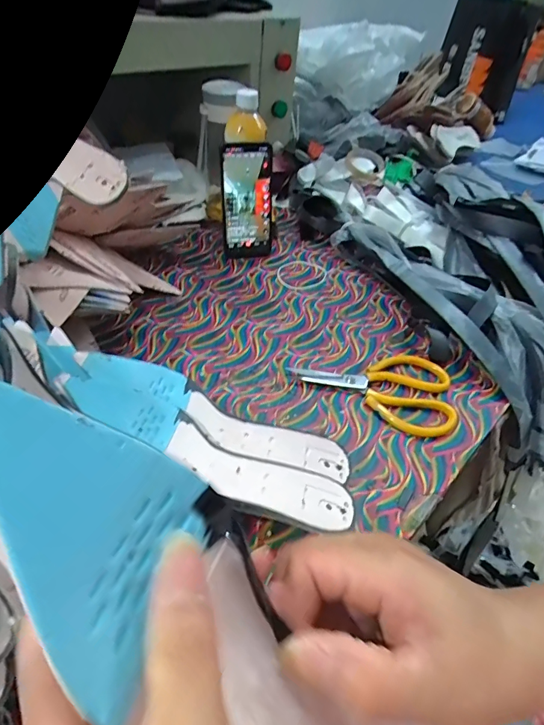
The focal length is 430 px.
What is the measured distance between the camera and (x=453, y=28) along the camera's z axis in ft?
4.12

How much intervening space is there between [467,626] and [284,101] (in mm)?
879

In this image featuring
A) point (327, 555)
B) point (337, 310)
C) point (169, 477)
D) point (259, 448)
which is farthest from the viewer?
point (337, 310)

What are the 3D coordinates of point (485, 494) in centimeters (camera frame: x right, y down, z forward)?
(30.5, 18.8, 60.7)

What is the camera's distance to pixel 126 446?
0.15 metres

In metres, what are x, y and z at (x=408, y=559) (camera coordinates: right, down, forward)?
(0.059, 0.086, 0.186)

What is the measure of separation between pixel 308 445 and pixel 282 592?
212 millimetres

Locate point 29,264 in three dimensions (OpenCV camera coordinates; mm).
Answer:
(-278, -113, 488)

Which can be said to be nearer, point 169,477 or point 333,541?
point 169,477

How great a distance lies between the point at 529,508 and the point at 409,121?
1.05m

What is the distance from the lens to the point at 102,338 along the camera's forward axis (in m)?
0.54

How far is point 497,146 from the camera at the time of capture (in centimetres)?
113.4

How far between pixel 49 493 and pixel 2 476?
14 millimetres

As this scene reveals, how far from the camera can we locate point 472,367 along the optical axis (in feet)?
1.80

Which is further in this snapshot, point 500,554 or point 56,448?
point 500,554

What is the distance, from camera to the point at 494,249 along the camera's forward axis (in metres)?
0.64

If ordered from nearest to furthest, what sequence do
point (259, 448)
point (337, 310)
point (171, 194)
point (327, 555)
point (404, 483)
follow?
point (327, 555)
point (259, 448)
point (404, 483)
point (337, 310)
point (171, 194)

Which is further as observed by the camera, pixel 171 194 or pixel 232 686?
pixel 171 194

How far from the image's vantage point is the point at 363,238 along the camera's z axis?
69.4cm

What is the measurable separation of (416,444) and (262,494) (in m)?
0.20

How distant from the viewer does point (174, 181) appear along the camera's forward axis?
2.457 ft

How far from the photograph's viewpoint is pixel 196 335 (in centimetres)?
56.0
